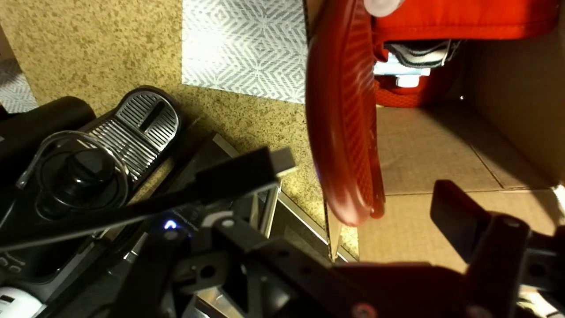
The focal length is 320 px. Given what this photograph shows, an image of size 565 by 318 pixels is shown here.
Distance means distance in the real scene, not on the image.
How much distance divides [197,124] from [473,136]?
16.03 inches

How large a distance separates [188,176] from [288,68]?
8.63 inches

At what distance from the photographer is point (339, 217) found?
6.06 inches

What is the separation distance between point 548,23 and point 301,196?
0.420 m

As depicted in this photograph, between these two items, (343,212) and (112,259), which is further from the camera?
(112,259)

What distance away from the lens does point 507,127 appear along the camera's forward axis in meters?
0.343

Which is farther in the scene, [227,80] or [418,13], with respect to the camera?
[227,80]

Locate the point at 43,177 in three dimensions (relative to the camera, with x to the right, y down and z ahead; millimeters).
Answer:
(-275, 20, 369)

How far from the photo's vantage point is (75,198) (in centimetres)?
37.9

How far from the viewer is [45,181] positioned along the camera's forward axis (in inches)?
14.50

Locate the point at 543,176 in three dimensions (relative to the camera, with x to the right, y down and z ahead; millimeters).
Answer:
(223, 15, 279)

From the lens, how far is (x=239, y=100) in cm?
52.4

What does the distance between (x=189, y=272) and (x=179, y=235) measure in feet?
0.043

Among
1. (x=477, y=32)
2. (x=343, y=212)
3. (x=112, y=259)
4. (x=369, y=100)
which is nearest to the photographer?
(x=343, y=212)

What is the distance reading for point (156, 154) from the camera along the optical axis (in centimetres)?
51.1

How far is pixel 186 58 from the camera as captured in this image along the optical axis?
50.0 centimetres

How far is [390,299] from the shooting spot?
0.270 feet

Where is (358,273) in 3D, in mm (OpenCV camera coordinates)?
(21, 33, 93)

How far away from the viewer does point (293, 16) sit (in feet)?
1.495

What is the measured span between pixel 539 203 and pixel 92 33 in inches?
23.50

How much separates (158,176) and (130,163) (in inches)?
4.44

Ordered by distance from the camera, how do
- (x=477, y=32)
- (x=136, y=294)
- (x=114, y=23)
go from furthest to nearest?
(x=114, y=23) → (x=477, y=32) → (x=136, y=294)

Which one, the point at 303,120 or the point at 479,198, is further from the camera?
the point at 303,120
